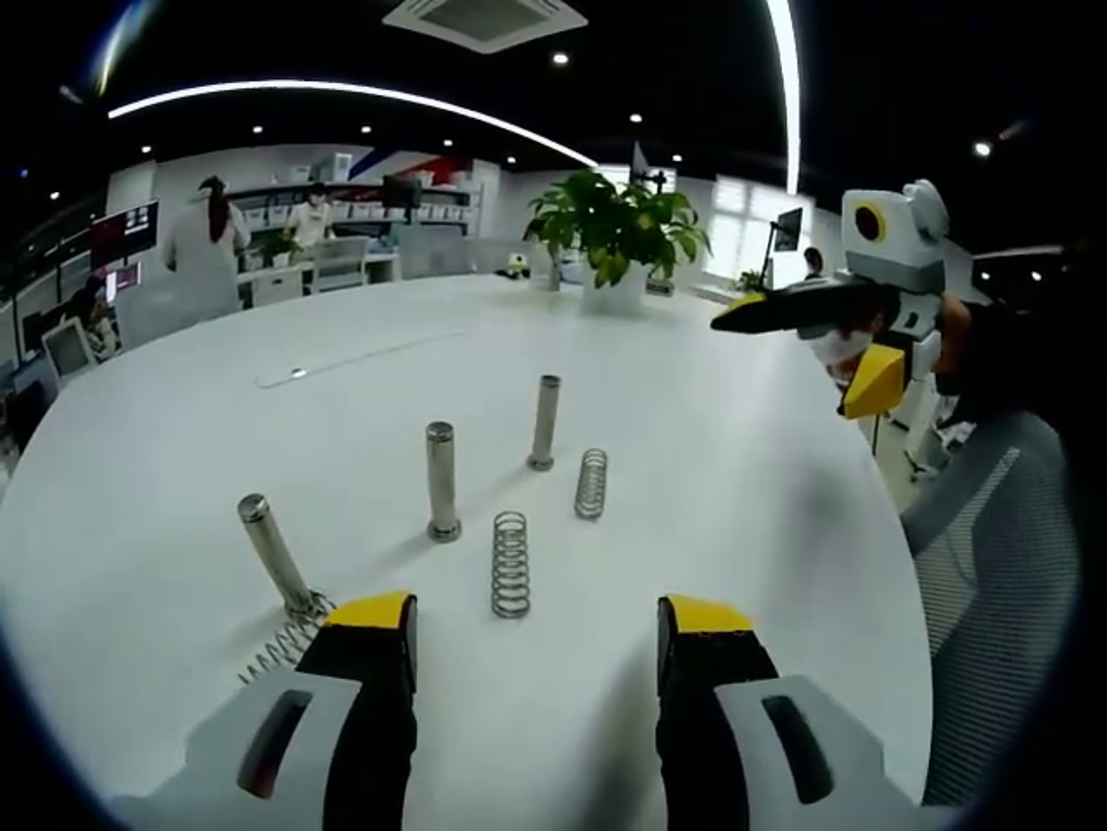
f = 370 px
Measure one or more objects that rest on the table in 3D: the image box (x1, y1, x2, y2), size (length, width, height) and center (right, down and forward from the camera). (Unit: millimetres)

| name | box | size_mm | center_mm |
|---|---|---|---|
| silver metal pin | [237, 493, 317, 616] | [13, 9, 58] | [-98, 54, 97] |

